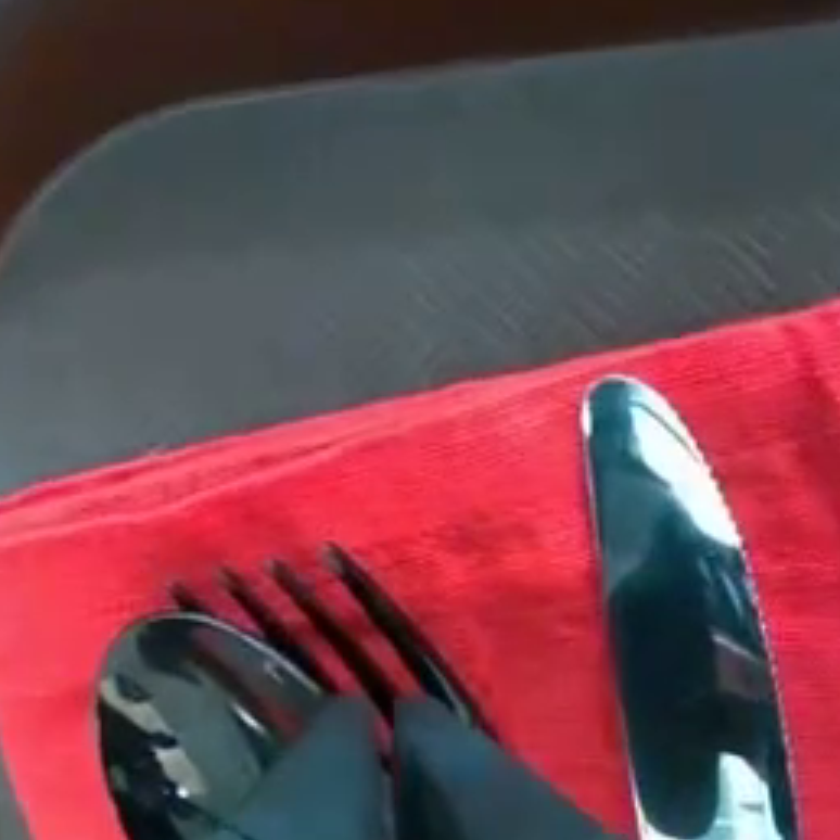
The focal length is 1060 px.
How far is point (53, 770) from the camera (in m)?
0.137
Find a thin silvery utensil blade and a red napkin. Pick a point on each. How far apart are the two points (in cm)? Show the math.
Thin silvery utensil blade: at (714, 789), depth ≈ 10.5 cm
Red napkin: at (431, 480), depth ≈ 11.1 cm
Gap across the image ≈ 4.2 cm
Depth gap = 11.1 - 10.5 = 0.6 cm
Distance = sqrt(gap across the image^2 + depth gap^2) = sqrt(4.2^2 + 0.6^2) = 4.2 cm
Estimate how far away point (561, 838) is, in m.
0.074
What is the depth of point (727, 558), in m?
0.102
